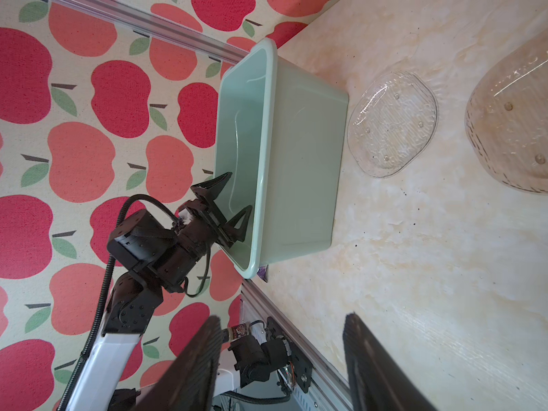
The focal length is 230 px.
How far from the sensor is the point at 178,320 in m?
0.790

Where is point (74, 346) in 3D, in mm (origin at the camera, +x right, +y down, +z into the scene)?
(-542, 359, 661)

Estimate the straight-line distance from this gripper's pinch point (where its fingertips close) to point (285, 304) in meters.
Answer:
0.573

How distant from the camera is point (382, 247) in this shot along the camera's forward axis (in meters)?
0.380

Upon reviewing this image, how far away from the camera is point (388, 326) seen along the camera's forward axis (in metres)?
0.371

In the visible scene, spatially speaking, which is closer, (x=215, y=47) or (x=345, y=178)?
(x=345, y=178)

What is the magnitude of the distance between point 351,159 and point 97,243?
2.237 feet

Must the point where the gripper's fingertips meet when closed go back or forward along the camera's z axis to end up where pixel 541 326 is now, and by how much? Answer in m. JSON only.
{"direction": "forward", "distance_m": 0.130}

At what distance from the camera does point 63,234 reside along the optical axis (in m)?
0.602

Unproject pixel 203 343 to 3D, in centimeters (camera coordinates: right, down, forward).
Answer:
(-2.3, 4.2, 7.7)

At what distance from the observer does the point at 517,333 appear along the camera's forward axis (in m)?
0.242

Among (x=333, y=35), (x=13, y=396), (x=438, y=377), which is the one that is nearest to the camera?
(x=438, y=377)

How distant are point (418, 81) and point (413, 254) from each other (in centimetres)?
23.9

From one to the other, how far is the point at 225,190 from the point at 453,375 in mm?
503

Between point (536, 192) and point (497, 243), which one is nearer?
point (536, 192)

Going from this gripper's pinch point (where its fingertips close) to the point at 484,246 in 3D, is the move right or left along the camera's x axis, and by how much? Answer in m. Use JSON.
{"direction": "right", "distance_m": 0.246}

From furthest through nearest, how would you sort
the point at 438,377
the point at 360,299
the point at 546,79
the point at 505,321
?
the point at 360,299
the point at 438,377
the point at 505,321
the point at 546,79

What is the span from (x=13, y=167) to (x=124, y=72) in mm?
325

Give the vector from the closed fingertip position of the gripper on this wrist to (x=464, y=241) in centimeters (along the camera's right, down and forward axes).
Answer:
(23.6, -0.4, 18.4)

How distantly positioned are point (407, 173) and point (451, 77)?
0.129 m

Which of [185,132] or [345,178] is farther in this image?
[185,132]

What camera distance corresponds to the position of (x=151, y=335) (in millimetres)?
753

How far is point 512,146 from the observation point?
241 mm

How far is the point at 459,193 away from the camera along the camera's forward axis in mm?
284

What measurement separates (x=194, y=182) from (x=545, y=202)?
0.748m

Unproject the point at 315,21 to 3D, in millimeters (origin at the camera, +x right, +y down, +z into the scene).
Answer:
(100, -410, 526)

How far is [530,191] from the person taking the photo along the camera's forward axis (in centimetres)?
23.0
